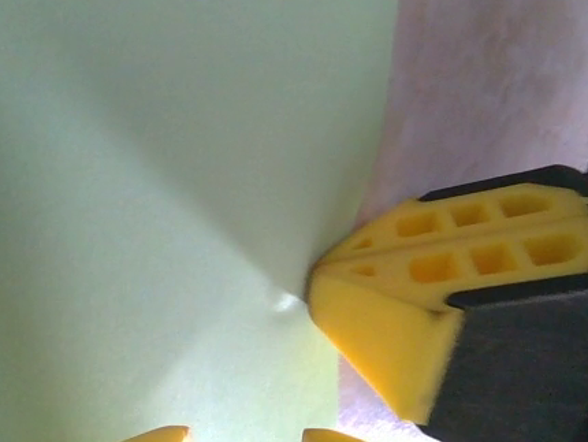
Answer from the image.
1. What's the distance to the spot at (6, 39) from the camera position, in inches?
2.8 inches
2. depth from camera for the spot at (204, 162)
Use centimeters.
10.1 centimeters
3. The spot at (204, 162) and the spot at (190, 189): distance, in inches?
0.2 inches
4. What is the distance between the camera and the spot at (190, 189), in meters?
0.100 meters
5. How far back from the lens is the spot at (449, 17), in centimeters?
15.0 centimeters
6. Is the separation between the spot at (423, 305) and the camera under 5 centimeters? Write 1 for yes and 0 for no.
0
